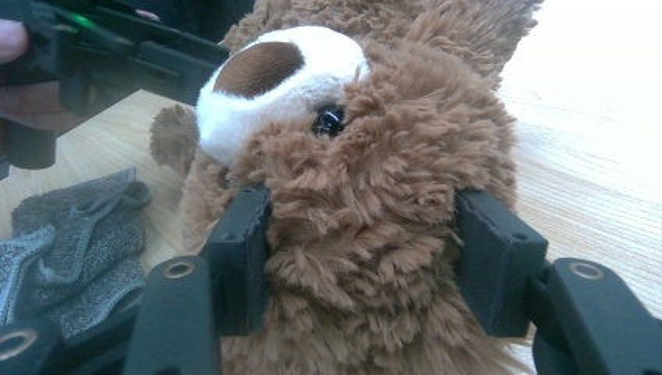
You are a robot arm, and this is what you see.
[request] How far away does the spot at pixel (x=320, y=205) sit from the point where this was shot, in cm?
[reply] about 8.5 cm
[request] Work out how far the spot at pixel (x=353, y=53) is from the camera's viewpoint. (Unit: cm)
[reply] about 10.3 cm
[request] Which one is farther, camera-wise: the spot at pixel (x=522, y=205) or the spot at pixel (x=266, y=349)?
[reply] the spot at pixel (x=522, y=205)
